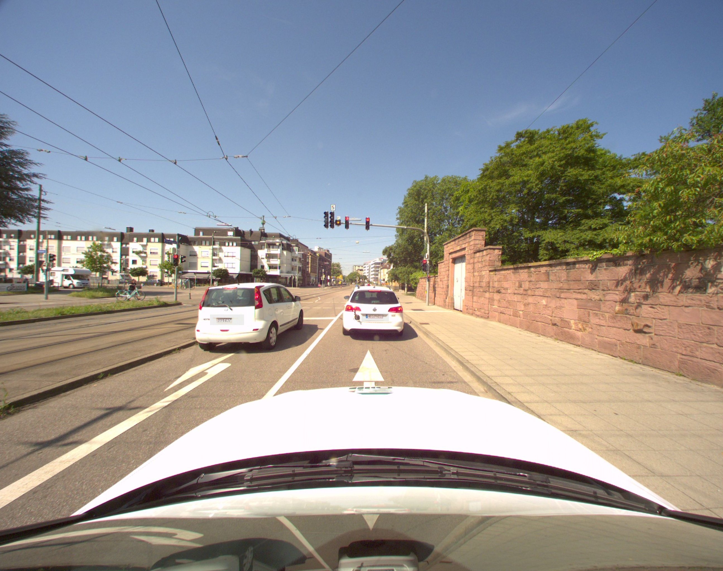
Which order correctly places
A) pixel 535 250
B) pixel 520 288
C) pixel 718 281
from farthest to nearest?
pixel 535 250 > pixel 520 288 > pixel 718 281

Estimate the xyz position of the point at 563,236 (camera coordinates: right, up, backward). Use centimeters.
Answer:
(1198, 285, -1645)

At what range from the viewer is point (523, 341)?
21.2 feet

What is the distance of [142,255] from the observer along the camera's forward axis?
65.1m

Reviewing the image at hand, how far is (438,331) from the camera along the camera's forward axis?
25.6ft

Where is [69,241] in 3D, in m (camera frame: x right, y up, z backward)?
(-72.41, 10.28, -65.91)

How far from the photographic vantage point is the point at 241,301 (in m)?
6.38

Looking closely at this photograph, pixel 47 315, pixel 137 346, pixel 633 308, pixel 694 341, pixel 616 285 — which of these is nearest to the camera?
pixel 694 341

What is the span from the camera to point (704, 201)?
3629 mm

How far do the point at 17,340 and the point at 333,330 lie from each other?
300 inches

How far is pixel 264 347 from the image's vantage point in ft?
20.5

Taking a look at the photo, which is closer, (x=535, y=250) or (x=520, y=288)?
(x=520, y=288)

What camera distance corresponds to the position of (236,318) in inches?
234

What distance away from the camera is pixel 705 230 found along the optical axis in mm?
3476

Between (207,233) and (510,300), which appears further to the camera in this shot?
(207,233)

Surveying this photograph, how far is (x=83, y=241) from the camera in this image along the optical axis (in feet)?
217

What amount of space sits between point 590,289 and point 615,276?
0.62 meters

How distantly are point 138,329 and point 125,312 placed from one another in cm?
553

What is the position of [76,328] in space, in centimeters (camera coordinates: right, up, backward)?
(-885, -135, -825)

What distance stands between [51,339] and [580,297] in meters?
12.7

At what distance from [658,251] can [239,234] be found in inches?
3223

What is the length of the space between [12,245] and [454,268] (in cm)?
10482

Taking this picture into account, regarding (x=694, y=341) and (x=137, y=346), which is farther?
(x=137, y=346)
